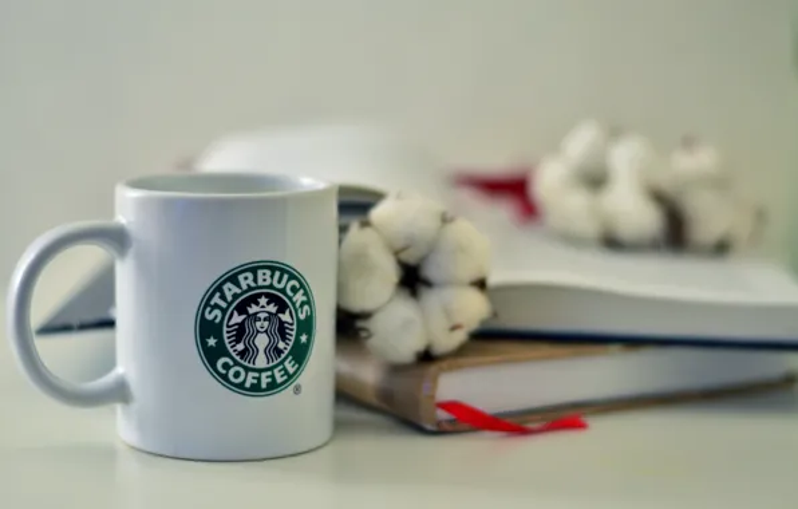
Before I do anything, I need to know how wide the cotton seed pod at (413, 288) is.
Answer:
6.6 centimetres
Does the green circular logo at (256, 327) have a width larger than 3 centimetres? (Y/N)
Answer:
Y
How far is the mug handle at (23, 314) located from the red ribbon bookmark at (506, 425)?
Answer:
19.5 centimetres
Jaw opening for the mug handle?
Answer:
4.8 centimetres
